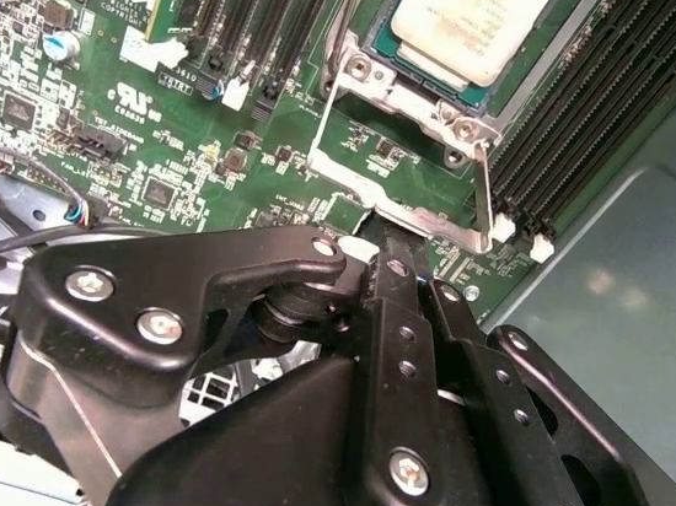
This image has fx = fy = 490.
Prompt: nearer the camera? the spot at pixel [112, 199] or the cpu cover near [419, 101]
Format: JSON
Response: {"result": "cpu cover near [419, 101]"}

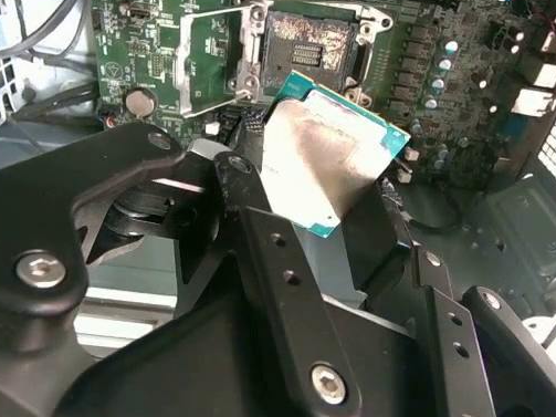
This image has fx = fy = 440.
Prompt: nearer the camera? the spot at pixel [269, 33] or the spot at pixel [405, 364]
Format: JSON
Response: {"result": "spot at pixel [405, 364]"}

